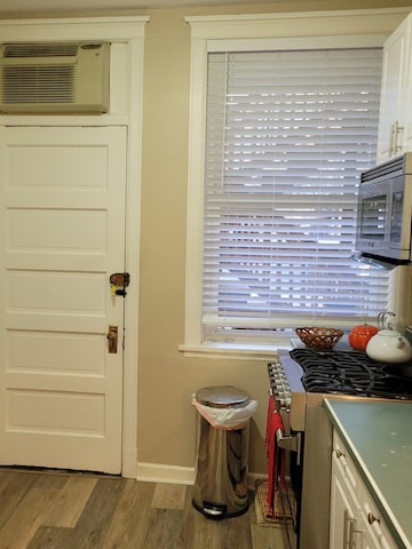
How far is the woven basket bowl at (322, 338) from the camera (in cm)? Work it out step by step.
Edge pixels: (295, 332), (343, 335)
Real span ≈ 23.9 cm
Span in pixels = √((343 − 295)² + (335 − 332)²) = 48 px
Focal length ≈ 520 px
Depth = focal length × real span ÷ span in pixels = 520 × 23.9 ÷ 48 = 258.9 cm
